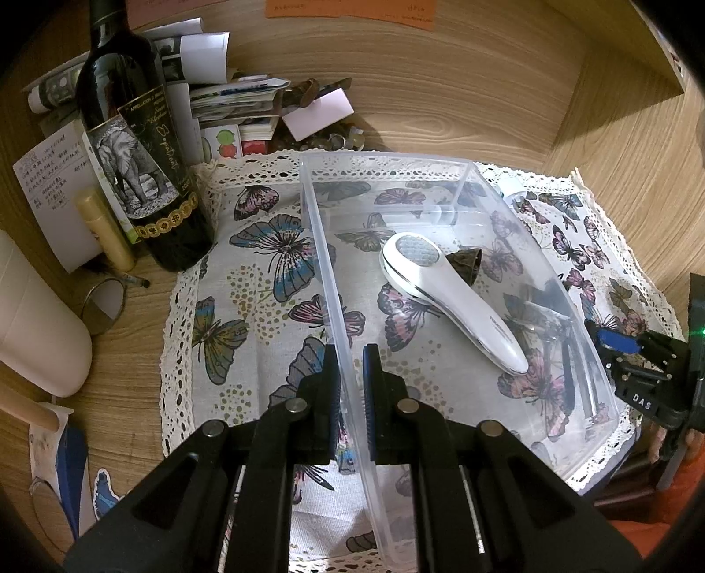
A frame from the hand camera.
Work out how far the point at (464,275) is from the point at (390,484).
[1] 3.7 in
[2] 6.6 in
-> 2
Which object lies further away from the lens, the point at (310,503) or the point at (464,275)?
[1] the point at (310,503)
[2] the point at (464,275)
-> 2
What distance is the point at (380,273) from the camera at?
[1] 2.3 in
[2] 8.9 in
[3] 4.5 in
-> 2
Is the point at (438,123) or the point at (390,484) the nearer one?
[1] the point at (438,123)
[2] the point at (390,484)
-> 2
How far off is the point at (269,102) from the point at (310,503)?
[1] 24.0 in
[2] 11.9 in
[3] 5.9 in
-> 2
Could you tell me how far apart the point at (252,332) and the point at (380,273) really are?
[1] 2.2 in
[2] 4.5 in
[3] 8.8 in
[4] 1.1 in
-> 2
